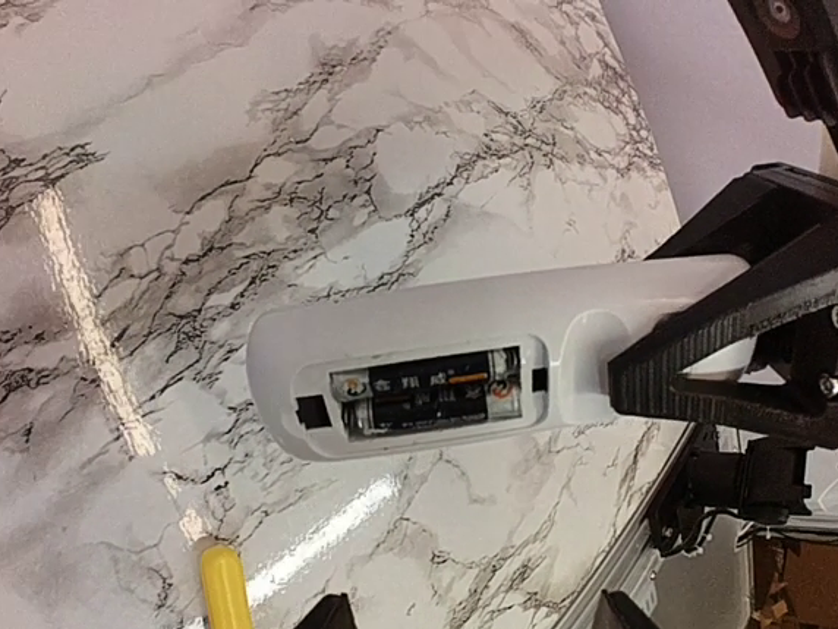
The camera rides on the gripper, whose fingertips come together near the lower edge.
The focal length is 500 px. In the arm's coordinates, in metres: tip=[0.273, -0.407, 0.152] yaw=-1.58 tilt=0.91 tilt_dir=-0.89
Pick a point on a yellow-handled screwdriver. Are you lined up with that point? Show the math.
Yellow-handled screwdriver: at (220, 565)
Going straight down, the gripper lands at: (246, 514)
Gap right in the picture ≈ -0.018 m
Gap up in the picture ≈ -0.018 m
Picture right, in the arm's axes = (cos(yaw), sin(yaw)) = (cos(-1.58), sin(-1.58)) = (-0.009, -1.000)
Picture up, in the arm's axes = (-sin(yaw), cos(yaw)) = (1.000, -0.009)
Move = gap right × picture right + gap up × picture up = -0.018 × (-0.009, -1.000) + (-0.018) × (1.000, -0.009) = (-0.018, 0.018) m
Target = tip + move = (0.273, -0.407) + (-0.018, 0.018) = (0.255, -0.389) m
Length of the move = √((-0.018)² + 0.018²) = 0.025 m
Lined up (within 0.02 m)? 0.025 ≥ 0.02, so no
